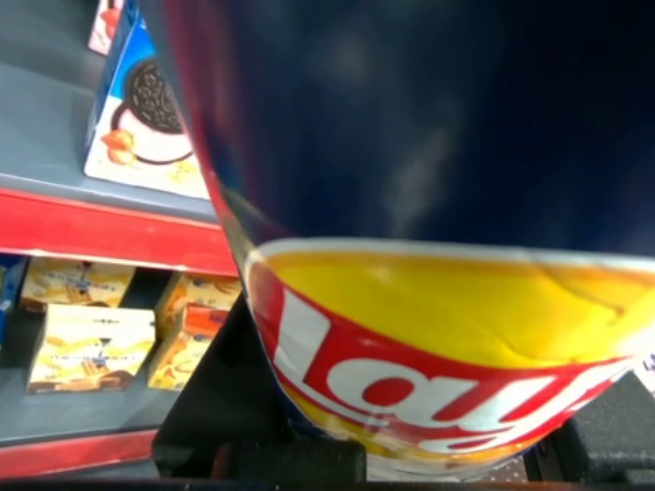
Given pixel x=30, y=239 and pixel x=103, y=431, the farther one from the lens is pixel x=103, y=431.
The range from the camera to pixel x=148, y=319 is 57 cm.
The distance between the camera and pixel x=138, y=418 comes out to 62 cm.
Seen from the camera, of pixel x=165, y=371 and pixel x=183, y=243 the further one is pixel x=165, y=371.
Along the camera's viewing axis, pixel x=128, y=434 is 61 cm out.
From pixel x=183, y=243 to pixel x=138, y=418 it is 39 cm.
The distance from pixel x=30, y=239 to pixel x=148, y=319 is 29 cm.
The estimated distance from pixel x=128, y=434 to pixel x=165, y=371 is 9 cm.
